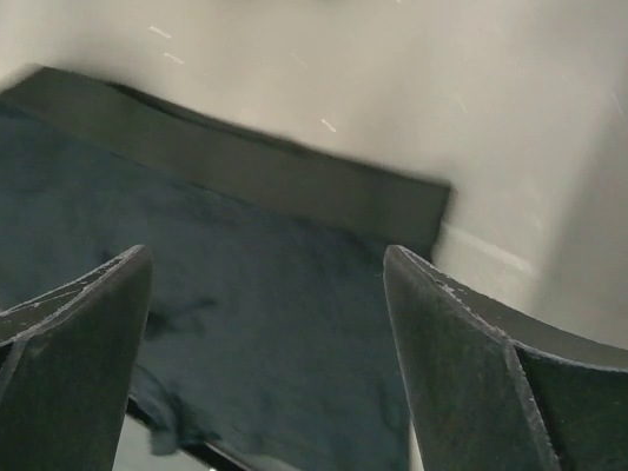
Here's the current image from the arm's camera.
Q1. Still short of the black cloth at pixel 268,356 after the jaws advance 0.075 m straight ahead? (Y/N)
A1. N.

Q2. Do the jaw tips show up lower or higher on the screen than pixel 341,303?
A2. Higher.

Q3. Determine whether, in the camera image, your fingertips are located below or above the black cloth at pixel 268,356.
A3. Above.

